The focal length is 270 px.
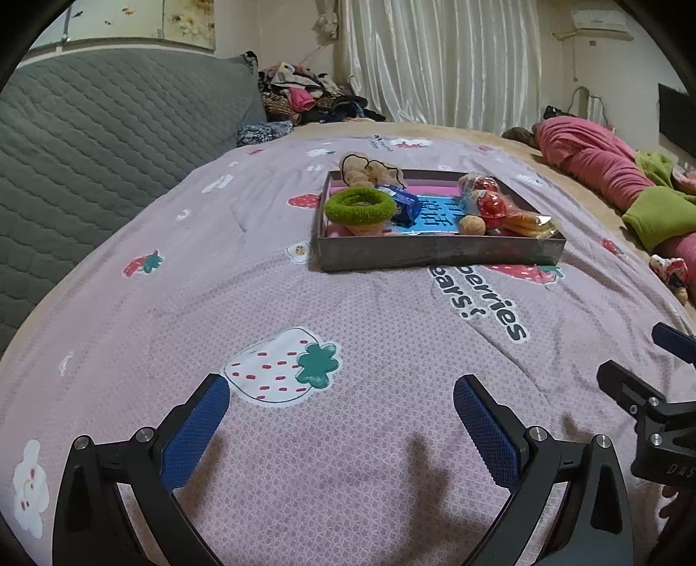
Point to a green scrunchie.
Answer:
(359, 206)

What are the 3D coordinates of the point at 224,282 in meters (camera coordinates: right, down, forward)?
(-0.113, -0.015, 0.238)

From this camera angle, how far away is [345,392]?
15.5cm

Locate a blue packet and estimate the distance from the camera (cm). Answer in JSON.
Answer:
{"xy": [403, 202], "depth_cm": 31.1}

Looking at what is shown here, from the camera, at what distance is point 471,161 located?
0.521 m

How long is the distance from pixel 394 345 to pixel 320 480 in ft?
0.335

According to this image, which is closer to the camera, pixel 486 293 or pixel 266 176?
pixel 486 293

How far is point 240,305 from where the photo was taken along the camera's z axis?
21.5cm

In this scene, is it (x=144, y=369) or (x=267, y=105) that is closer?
(x=144, y=369)

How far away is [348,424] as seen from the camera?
5.46 inches

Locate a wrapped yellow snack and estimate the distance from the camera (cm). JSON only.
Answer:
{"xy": [529, 222], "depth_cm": 25.7}

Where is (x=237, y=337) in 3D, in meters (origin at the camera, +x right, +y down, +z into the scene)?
(-0.079, 0.029, 0.187)

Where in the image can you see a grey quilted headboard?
[87, 143]

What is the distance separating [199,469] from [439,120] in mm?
2814

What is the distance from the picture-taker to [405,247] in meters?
0.252

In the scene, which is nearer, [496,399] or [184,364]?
[496,399]

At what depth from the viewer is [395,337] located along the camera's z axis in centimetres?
18.8

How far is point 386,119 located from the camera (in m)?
1.972

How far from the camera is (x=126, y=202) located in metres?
0.453

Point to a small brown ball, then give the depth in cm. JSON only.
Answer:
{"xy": [472, 225], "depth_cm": 27.1}

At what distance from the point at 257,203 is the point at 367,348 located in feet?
1.034

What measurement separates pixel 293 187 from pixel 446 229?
0.877 ft

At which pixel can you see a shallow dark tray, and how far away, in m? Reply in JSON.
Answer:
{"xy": [435, 257], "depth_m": 0.258}
